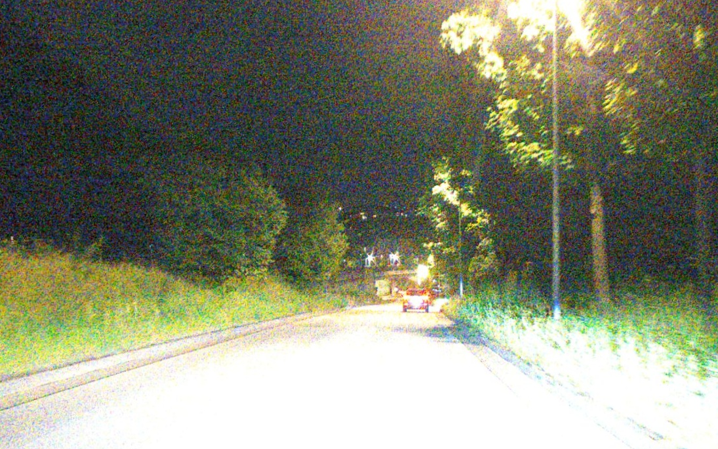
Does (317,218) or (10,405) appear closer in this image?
(10,405)

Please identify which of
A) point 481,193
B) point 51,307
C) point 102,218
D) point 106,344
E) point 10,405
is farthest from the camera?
point 102,218

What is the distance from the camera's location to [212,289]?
4336 centimetres

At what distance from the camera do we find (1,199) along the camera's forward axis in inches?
2482

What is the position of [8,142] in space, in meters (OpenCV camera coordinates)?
(-17.53, -3.86, 54.19)

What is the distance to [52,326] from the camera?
18989 mm

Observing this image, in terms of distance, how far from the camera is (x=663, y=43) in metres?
15.3

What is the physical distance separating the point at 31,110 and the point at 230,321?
27916 mm

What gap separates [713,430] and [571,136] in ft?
53.8

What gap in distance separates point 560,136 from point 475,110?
9939mm

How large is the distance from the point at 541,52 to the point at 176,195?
2051 centimetres

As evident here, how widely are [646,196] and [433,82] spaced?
993cm

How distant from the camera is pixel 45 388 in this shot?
15746 millimetres

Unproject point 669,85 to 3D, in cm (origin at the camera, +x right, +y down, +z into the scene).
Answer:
(454, -193, 1535)

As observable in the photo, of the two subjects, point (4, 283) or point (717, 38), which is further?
point (4, 283)

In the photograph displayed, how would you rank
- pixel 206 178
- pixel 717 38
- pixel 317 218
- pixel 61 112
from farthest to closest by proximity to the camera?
pixel 317 218
pixel 61 112
pixel 206 178
pixel 717 38

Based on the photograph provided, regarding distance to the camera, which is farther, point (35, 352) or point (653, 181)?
point (653, 181)

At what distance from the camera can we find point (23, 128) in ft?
183

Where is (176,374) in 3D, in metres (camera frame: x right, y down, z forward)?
(-3.13, 2.46, 18.27)

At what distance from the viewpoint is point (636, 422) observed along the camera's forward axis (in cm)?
1060

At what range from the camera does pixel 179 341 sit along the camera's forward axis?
25.6 metres

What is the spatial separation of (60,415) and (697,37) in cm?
1071

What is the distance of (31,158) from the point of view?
55.7 metres
